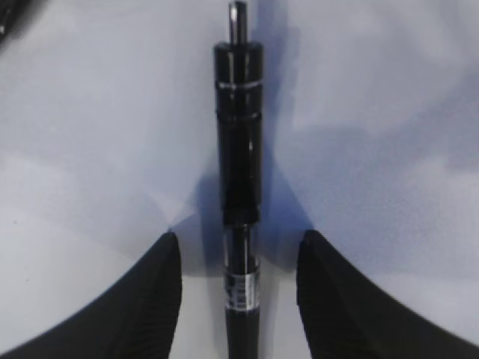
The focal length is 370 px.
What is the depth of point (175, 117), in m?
0.101
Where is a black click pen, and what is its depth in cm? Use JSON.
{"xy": [238, 57], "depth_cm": 8.2}
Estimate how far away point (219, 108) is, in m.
0.088
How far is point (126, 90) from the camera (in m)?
0.098
